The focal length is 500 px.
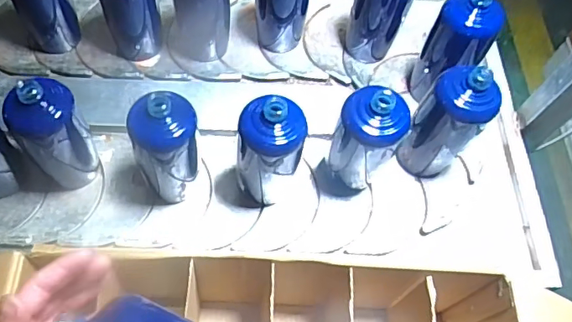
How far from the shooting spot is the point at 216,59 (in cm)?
80.9

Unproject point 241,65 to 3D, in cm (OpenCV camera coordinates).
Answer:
(-7.3, -15.3, 80.9)

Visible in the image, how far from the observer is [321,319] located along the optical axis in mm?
687

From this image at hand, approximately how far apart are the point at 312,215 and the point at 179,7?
35.4 cm

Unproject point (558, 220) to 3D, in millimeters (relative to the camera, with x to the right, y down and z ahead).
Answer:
(795, 179, 1534)

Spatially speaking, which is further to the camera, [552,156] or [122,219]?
[552,156]

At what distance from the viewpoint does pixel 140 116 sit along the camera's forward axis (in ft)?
1.827

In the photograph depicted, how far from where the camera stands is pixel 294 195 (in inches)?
27.64

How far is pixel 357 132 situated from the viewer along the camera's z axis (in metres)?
0.602

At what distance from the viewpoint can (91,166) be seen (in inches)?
26.14

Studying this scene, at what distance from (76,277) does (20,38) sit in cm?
60.9

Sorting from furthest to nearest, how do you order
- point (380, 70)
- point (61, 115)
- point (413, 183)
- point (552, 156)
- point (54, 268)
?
point (552, 156)
point (380, 70)
point (413, 183)
point (61, 115)
point (54, 268)

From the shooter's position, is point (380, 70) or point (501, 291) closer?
point (501, 291)

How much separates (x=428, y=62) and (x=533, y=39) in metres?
1.247

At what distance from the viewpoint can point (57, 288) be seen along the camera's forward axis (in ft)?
1.104

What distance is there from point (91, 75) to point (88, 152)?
0.184 m

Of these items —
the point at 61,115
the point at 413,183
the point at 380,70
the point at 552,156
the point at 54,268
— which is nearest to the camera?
the point at 54,268

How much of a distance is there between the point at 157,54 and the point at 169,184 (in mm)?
263

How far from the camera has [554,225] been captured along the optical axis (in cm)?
152.3

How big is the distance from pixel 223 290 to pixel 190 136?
0.245 metres

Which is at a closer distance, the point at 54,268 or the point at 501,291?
the point at 54,268

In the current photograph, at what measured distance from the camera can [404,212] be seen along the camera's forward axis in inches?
28.15

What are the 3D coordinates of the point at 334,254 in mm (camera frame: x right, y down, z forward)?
(63, 127, 674)
